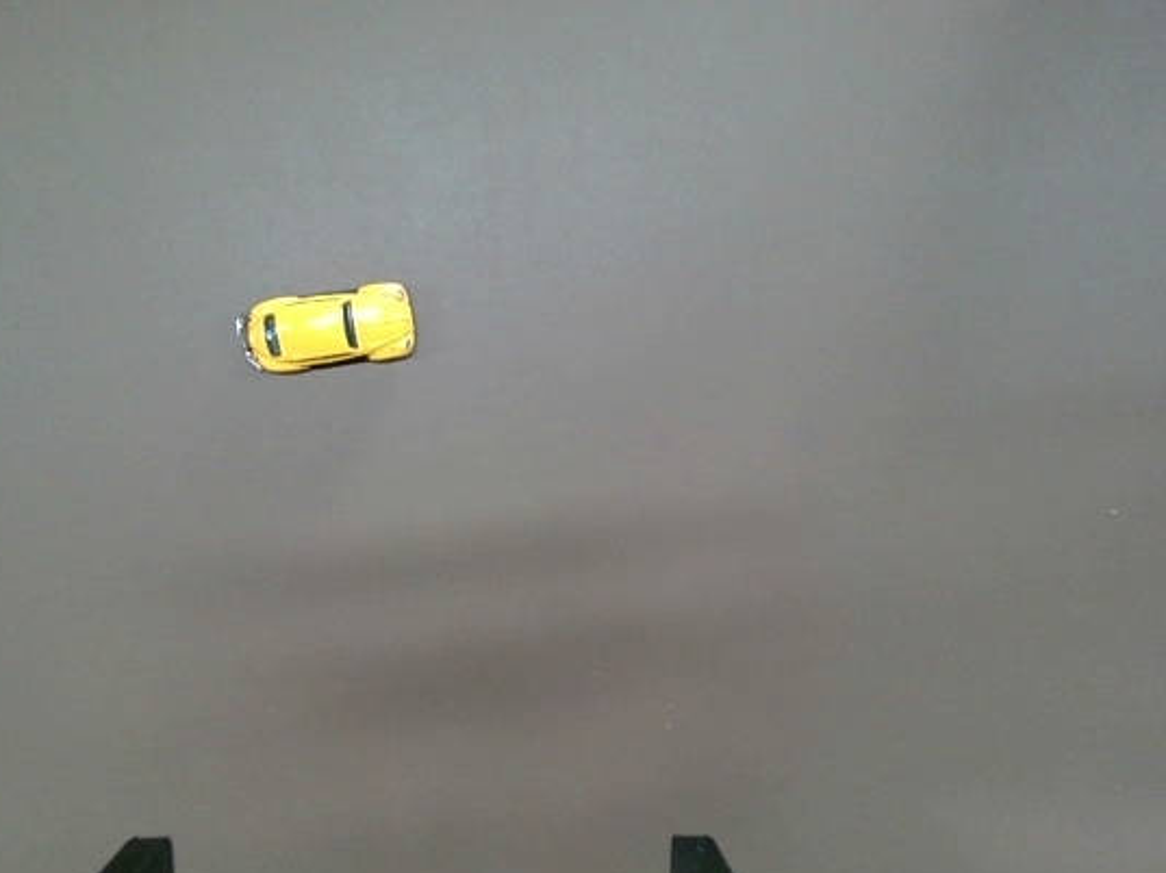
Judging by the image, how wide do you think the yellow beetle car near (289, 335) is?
I'd estimate 4.4 cm.
